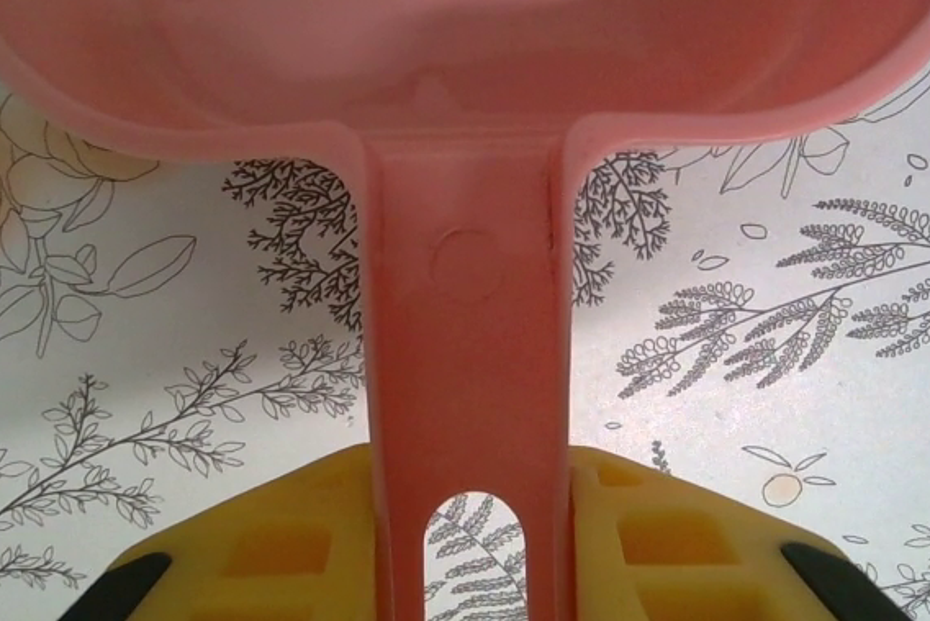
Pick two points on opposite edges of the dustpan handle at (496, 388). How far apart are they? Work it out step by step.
Real size ≈ 2.3 cm
Edge pixels: (369, 389), (568, 388)
Size in the image = √((568 - 369)² + (389 - 388)²) = 199 px
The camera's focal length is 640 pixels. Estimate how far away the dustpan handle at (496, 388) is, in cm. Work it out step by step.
Depth = focal length × real size / size in the image = 640 × 2.3 / 199 = 7.4 cm
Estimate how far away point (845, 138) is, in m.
0.12
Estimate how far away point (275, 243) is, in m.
0.13
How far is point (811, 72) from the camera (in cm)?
9.0
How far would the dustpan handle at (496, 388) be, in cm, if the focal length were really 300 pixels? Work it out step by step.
Depth = focal length × real size / size in the image = 300 × 2.3 / 199 = 3.5 cm
